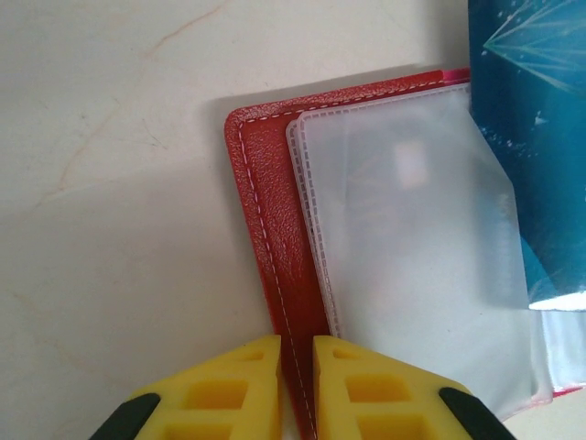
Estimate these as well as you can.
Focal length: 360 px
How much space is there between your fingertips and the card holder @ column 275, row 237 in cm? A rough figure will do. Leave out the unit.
3
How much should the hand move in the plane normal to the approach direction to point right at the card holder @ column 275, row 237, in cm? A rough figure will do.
left by 1, up by 3
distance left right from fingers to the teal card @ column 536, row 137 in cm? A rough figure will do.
right by 6
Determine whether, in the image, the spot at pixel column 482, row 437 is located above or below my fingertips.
below
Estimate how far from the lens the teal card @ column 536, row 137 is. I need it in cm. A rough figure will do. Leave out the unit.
9
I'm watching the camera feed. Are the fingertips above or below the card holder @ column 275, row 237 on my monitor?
below
